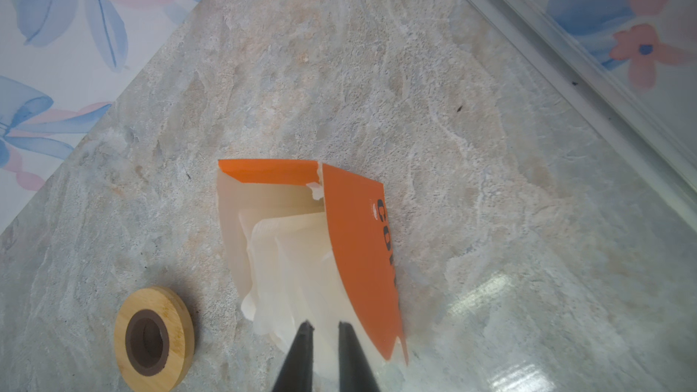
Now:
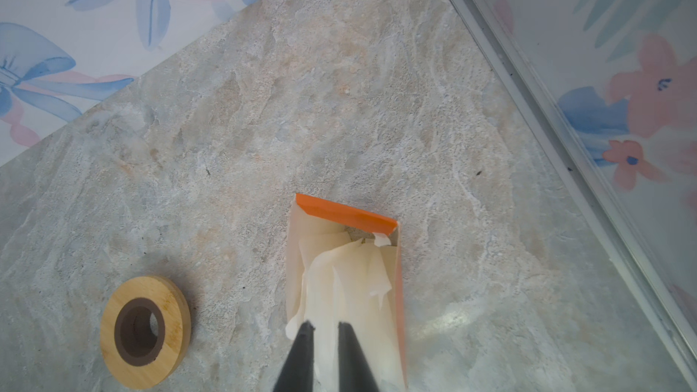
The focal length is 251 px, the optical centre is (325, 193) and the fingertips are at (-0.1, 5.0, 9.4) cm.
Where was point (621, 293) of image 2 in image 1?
[655, 207]
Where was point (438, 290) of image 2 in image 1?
[435, 247]
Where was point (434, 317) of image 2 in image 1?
[435, 277]
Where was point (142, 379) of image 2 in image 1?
[155, 388]
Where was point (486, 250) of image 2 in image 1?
[482, 192]
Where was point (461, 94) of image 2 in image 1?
[426, 28]
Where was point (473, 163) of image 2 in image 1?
[452, 99]
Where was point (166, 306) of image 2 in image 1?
[166, 313]
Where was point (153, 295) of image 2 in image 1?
[153, 305]
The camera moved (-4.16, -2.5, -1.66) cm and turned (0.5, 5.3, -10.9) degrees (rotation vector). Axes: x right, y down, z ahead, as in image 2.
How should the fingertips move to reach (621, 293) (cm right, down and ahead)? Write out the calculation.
Same point in image 1: (655, 207)
Lens distortion: small, but non-square pixels can throw off triangulation
Depth by eye ≈ 19.9 cm
Right of the camera ≈ 23.5 cm
Down from the camera ≈ 7.4 cm
From the fingertips = (right, down, depth) − fingertips = (23.5, 7.4, 19.9) − (-0.1, 5.0, 9.4) = (23.6, 2.4, 10.5) cm
Between the fingers? no
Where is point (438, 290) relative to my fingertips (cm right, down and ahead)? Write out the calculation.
Same point in image 1: (435, 247)
Lens distortion: small
With the camera's turn undone = (435, 247) rotated by (-0.5, -5.3, 10.9) degrees = (397, 265)
Disparity in x = 397 − 438 = -41 px
Pixels from centre = 397 − 325 = 72 px
Depth = (focal length × move right − pixels from centre × move ahead) / disparity = (251 × (-4.16) − 72 × (-1.66)) / (-41) = (-1044.16 − (-119.52)) / (-41) = -924.64 / (-41) = 22.6 cm
Right of the camera ≈ 10.2 cm
Down from the camera ≈ 8.3 cm
From the fingertips = (right, down, depth) − fingertips = (10.2, 8.3, 22.6) − (-0.1, 5.0, 9.4) = (10.3, 3.3, 13.2) cm
Between the fingers? no
